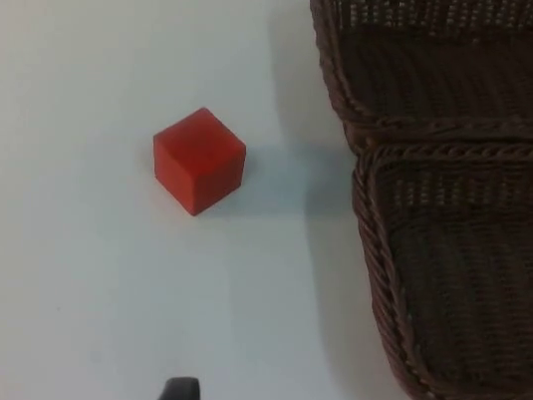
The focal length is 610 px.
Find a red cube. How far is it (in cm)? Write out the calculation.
Position in the image: (199, 161)
Edges: (168, 128), (230, 193)
Size in the image = sqrt((230 - 168)^2 + (193 - 128)^2) = 90 px
Actual size: about 6.9 cm
Distance from the camera = focal length * actual size / size in the image = 610 * 6.9 / 90 = 46.8 cm
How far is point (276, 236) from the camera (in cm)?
46.0
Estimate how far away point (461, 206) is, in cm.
46.2
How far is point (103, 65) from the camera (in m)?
0.534
